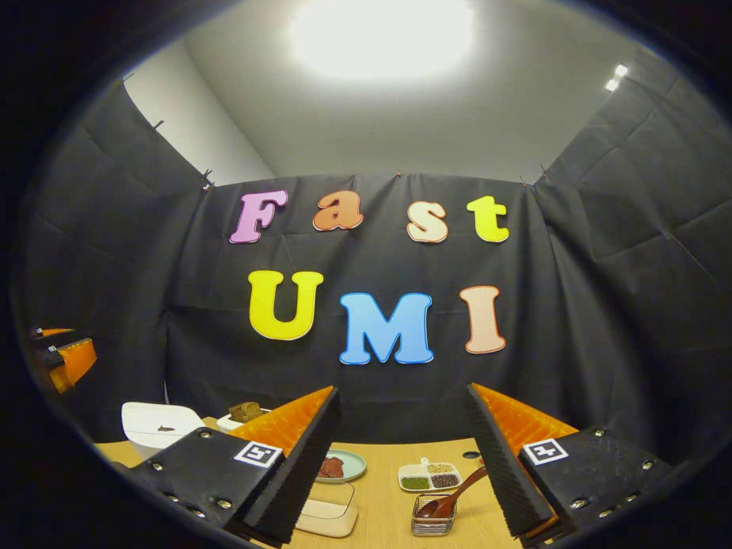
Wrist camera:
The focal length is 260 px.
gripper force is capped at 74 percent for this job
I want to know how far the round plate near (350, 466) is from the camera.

roughly 53.2 cm

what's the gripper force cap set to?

74 percent

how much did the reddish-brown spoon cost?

can't tell from the photo

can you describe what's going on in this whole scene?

it's a fisheye view over a light wooden table with dishes of food, a clear container and a small wire basket holding a reddish-brown spoon. black cloth hangs all around, with colorful letters spelling "Fast UMI" on the back one. two black and orange gripper fingers reach in from the bottom, and a bright light glows on the ceiling.

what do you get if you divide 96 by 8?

96 divided by 8 is 12.

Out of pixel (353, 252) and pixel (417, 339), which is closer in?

pixel (417, 339)

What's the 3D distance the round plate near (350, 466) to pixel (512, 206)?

roughly 143.6 cm

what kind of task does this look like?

probably handling food or tableware

